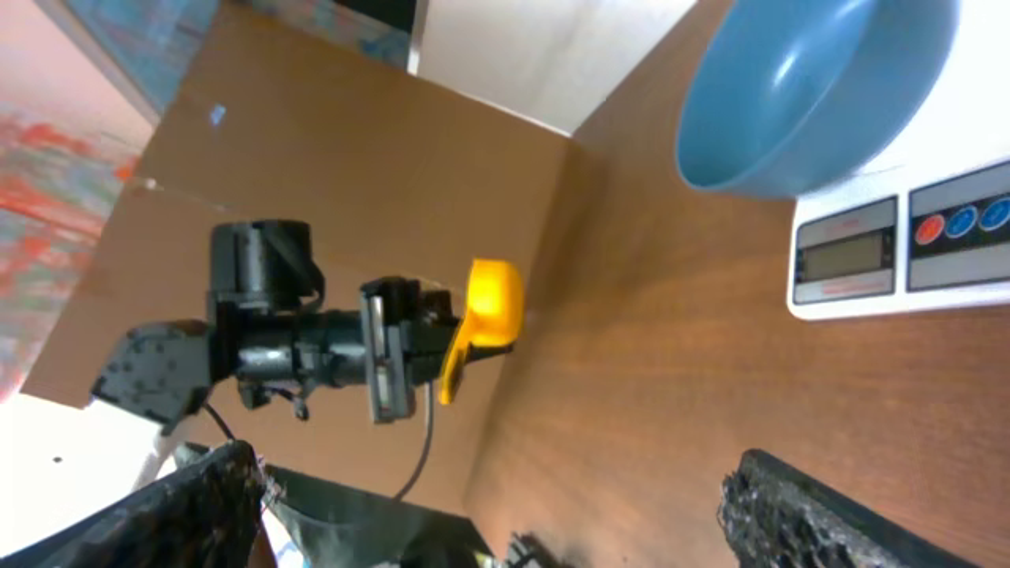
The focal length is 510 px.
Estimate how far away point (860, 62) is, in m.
0.241
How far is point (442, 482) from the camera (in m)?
0.991
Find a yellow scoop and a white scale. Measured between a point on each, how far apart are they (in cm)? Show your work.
Yellow scoop: at (490, 328), depth ≈ 37.2 cm
White scale: at (903, 229), depth ≈ 26.1 cm
Offset across the image ≈ 22.4 cm
Depth offset = 37.2 - 26.1 = 11.1 cm
Distance = √(offset across the image² + depth offset²) = √(22.4² + 11.1²) = 25.0 cm
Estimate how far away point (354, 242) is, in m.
1.017
